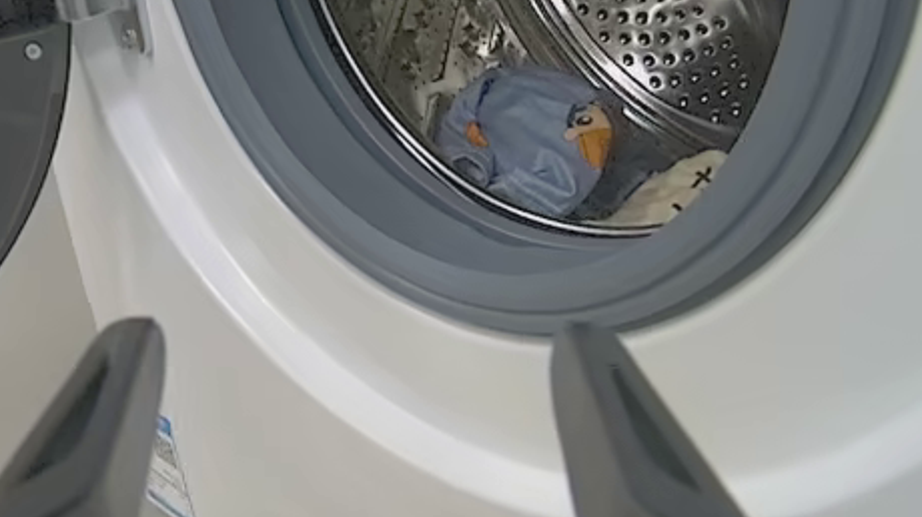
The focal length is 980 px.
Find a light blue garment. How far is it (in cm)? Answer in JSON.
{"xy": [522, 157], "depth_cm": 51.9}
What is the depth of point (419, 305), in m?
0.443
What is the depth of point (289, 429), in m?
0.523
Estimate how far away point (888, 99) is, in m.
0.266
